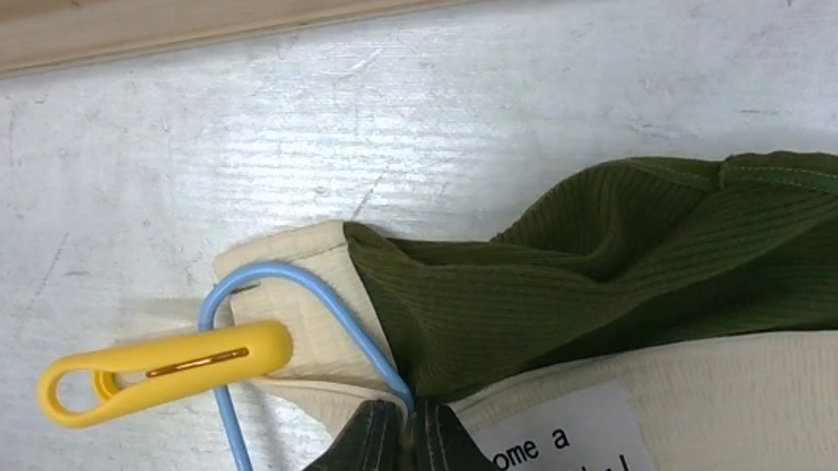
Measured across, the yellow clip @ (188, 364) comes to 0.6 inches.
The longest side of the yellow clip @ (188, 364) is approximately 2.7 inches.
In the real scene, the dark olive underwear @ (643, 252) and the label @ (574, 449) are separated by 1.9 inches, point to point.
